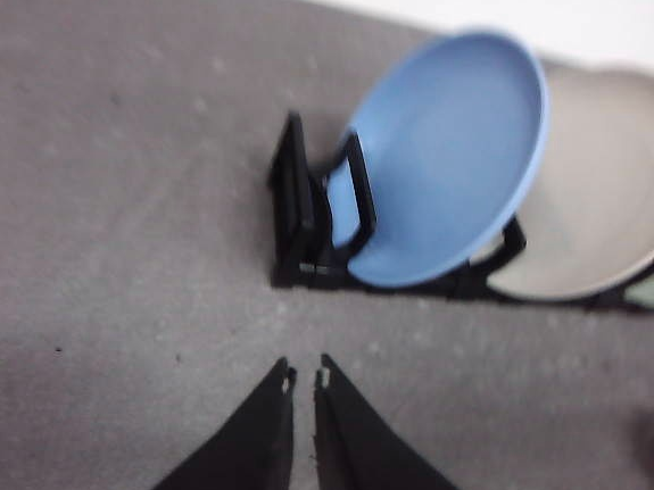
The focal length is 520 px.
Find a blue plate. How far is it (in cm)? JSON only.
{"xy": [450, 127], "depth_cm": 39.7}
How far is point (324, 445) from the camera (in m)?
0.101
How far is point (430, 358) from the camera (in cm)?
40.4
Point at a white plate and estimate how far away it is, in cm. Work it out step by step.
Pixel: (587, 210)
Edges: (561, 299), (629, 73)
Size in the image = sqrt((629 - 561)^2 + (299 - 73)^2) = 236 px
Actual size ≈ 18.9 cm
Depth = focal length * actual size / size in the image = 520 * 18.9 / 236 = 41.6 cm
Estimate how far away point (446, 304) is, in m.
0.444
